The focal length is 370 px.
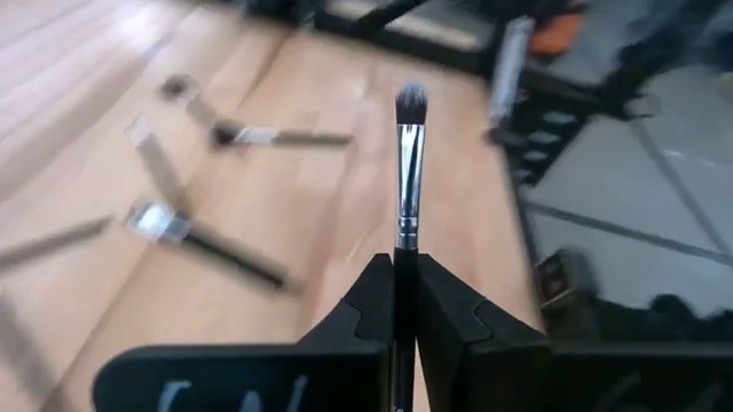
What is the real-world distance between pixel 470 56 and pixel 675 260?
1.825m

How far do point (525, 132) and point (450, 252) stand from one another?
0.419 m

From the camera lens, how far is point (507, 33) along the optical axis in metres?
0.570

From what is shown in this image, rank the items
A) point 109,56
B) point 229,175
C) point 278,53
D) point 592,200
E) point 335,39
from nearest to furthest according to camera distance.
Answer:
point 229,175 < point 109,56 < point 278,53 < point 335,39 < point 592,200

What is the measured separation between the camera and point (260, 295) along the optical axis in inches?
11.17

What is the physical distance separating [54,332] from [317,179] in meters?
0.236

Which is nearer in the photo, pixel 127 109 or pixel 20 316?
pixel 20 316

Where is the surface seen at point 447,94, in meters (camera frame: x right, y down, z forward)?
(0.121, -0.179, 0.575)

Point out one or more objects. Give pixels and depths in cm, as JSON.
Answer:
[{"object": "thin makeup brush", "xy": [408, 172], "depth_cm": 9.7}]

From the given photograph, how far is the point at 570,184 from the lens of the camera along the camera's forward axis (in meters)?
1.992

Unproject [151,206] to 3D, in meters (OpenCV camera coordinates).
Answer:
(-0.184, -0.003, 0.312)

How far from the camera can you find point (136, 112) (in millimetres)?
382

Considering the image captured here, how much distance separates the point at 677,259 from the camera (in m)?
1.803

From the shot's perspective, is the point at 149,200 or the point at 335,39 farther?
the point at 335,39

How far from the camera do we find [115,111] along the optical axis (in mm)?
376

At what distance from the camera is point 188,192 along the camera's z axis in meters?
0.331

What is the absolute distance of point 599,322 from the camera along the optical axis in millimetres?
300

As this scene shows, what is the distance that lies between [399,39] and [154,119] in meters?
0.415
